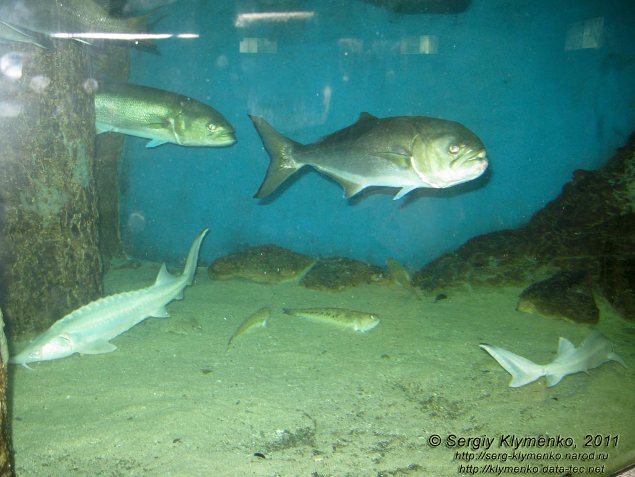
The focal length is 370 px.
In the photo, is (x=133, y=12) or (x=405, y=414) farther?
(x=133, y=12)

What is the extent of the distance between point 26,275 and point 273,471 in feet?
12.2

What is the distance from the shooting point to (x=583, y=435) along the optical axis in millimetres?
2572

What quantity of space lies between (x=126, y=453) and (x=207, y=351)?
1.61 metres

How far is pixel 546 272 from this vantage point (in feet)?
18.9

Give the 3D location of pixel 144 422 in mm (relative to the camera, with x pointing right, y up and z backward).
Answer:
(-1308, -1388, -2766)

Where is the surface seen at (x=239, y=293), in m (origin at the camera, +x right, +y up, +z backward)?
(-1.27, -0.89, -5.95)

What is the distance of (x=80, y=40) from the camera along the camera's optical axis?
153 inches

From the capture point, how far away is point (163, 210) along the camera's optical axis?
7.66m

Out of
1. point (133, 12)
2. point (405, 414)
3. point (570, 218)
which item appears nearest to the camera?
point (405, 414)

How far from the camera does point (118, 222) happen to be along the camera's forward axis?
7879 mm

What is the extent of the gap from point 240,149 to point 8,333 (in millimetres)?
4570

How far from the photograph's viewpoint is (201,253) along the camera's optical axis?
7.71m

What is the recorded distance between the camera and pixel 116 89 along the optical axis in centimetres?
490

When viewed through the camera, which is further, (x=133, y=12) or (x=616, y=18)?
(x=133, y=12)

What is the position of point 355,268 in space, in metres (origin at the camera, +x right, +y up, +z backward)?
(0.66, -0.51, -6.31)

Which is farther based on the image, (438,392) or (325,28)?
(325,28)

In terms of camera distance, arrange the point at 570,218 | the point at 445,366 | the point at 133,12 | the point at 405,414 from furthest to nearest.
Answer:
the point at 133,12 → the point at 570,218 → the point at 445,366 → the point at 405,414

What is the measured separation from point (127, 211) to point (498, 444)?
25.4ft

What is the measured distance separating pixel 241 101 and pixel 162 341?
472 cm

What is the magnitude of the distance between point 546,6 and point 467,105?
2.01 meters

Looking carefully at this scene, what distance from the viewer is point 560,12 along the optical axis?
6.15 m

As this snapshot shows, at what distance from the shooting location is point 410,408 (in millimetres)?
2986
